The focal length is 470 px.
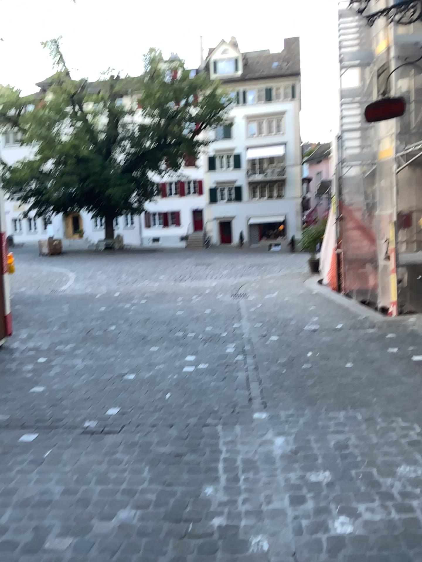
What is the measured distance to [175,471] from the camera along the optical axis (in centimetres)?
254

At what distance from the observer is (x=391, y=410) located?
3.26 meters

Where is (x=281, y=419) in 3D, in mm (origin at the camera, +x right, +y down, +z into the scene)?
(487, 989, 3193)

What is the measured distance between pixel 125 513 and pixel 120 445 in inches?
28.7

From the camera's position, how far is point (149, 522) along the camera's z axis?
2.11m

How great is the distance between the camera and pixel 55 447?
2891mm

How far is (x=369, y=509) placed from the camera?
213 centimetres

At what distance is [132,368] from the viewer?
4293 mm

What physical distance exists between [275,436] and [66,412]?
1559 millimetres

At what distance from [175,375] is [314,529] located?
2.24m

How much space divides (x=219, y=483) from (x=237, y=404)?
43.9 inches

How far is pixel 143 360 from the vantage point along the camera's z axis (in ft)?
14.8

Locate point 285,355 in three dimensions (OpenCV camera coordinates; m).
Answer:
(0.77, 0.82, 4.73)

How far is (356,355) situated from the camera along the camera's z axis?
4.70m

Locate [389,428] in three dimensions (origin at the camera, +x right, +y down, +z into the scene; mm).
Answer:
(1135, 973, 2961)

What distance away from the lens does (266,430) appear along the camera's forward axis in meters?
3.03
